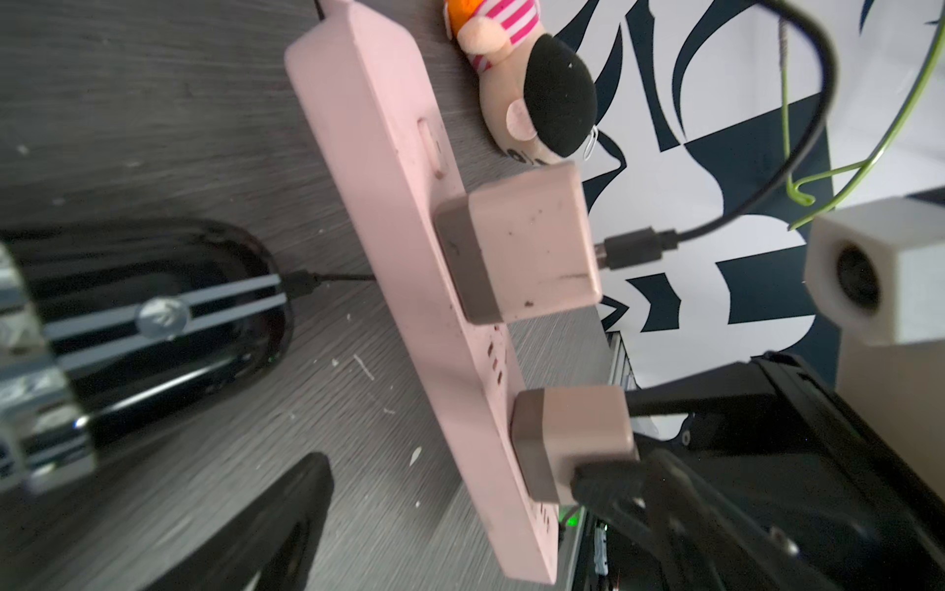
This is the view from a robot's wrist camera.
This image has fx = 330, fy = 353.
In the left-right direction, how far is the beige adapter at (513, 232) from the fingers? (in metres) Right by 0.009 m
For alignment with the pink power strip at (356, 68), would you move the gripper left or right? Left
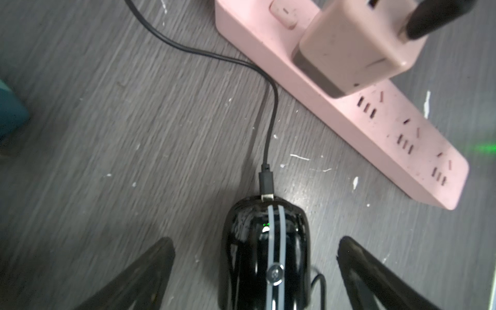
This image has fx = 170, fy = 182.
In the left-right direction, how far is the pink power strip at (374, 117) from the fingers? (in metres) Right by 0.086 m
For alignment with the beige adapter at (354, 49), would you move the gripper left or right? Right
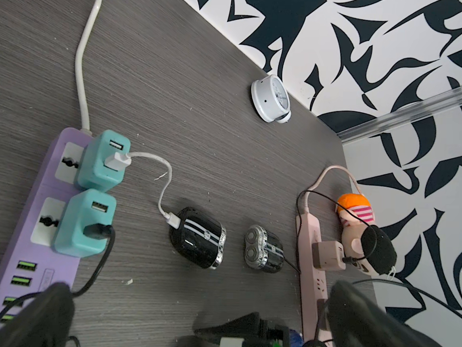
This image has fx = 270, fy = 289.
In the left-right direction, how far is the teal adapter at (97, 177) from the fingers? (in metres) Left by 0.076 m
For alignment with the purple power strip at (55, 188), would you move the gripper left or right? Left
